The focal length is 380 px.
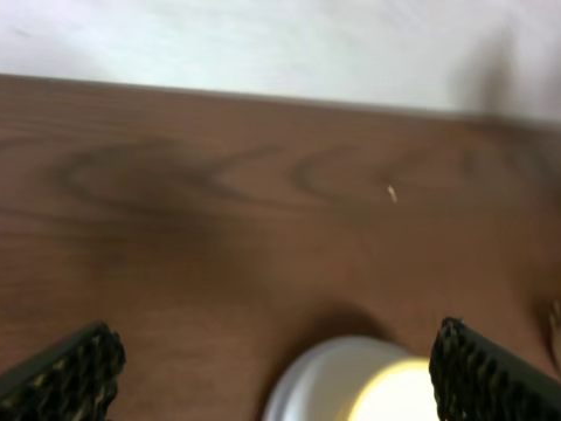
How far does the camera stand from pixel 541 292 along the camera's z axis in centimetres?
40.6

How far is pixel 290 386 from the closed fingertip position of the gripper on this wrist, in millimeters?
168

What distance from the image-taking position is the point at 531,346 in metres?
0.366

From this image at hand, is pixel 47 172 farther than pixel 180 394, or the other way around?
pixel 47 172

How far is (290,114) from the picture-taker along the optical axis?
1.337 feet

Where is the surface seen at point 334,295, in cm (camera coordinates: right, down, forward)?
(4.6, 7.2, 32.1)

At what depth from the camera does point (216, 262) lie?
0.988 feet

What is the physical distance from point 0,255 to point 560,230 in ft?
1.910

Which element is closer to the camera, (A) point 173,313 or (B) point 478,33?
(A) point 173,313

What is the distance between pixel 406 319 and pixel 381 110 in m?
0.257

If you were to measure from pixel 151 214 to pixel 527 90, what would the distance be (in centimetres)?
56.6

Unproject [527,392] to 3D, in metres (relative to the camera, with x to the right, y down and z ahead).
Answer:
(0.041, 0.030, 0.063)

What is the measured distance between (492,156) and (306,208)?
304mm

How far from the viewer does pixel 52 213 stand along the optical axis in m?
0.276

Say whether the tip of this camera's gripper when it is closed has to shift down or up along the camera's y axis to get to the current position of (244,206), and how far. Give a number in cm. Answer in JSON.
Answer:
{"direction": "up", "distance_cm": 3.7}

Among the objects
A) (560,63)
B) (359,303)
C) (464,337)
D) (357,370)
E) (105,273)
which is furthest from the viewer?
(560,63)

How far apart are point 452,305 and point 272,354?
0.186m

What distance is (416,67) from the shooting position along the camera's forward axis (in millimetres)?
452

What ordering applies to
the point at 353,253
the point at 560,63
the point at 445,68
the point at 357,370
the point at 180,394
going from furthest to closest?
the point at 560,63
the point at 445,68
the point at 353,253
the point at 180,394
the point at 357,370

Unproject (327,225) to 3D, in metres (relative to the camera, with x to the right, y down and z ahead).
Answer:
(0.044, 0.014, 0.354)

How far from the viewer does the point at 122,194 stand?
30.1cm

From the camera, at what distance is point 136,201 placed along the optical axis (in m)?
0.302

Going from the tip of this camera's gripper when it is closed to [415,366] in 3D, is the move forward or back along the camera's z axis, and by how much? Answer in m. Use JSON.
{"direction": "forward", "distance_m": 0.121}

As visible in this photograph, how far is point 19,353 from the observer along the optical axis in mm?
230

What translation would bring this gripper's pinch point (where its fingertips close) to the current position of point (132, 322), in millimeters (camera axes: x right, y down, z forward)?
(-101, 43, 164)

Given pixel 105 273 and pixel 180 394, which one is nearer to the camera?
pixel 180 394

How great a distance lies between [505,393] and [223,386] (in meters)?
0.225
